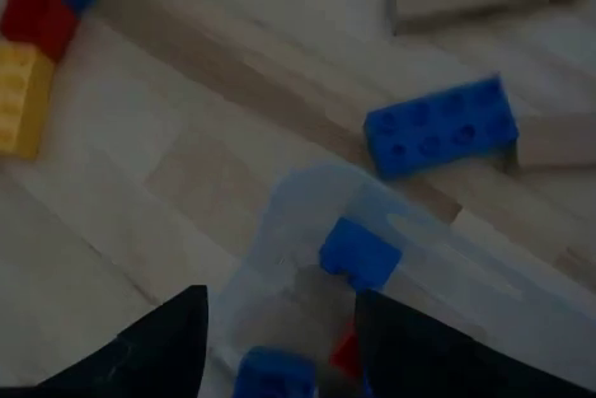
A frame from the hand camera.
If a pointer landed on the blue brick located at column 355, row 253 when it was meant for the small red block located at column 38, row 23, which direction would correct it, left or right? left
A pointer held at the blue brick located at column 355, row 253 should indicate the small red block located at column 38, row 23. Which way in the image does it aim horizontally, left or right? left
